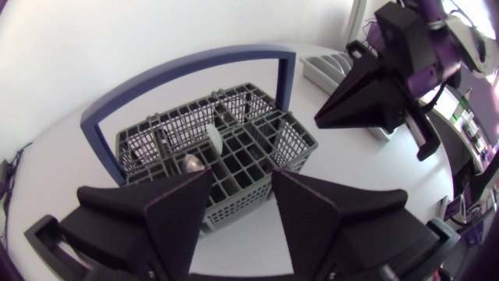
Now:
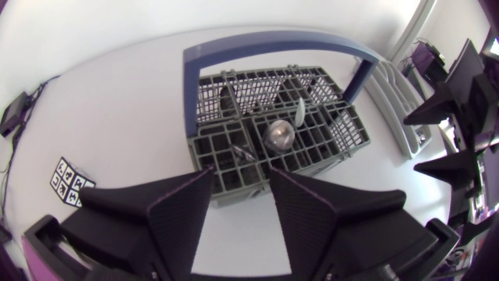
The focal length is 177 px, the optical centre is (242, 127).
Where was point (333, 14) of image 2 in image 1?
[273, 24]
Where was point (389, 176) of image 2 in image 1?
[370, 165]
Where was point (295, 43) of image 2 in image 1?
[163, 77]
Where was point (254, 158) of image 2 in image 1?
hidden
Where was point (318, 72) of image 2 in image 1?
[246, 89]
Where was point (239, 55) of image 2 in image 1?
[117, 108]
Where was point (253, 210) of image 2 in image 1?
[218, 243]
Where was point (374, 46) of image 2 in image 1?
[326, 42]
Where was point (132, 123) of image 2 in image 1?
[97, 181]
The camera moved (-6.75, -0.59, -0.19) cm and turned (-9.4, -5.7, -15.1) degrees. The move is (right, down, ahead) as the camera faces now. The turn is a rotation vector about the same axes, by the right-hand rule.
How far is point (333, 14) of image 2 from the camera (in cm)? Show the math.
Same point in image 1: (273, 24)
Lens distortion: too large to triangulate
Depth by eye ≈ 59.0 cm
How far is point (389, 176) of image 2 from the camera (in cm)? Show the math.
Same point in image 1: (370, 165)
Lens distortion: too large to triangulate
Depth by eye ≈ 29.5 cm
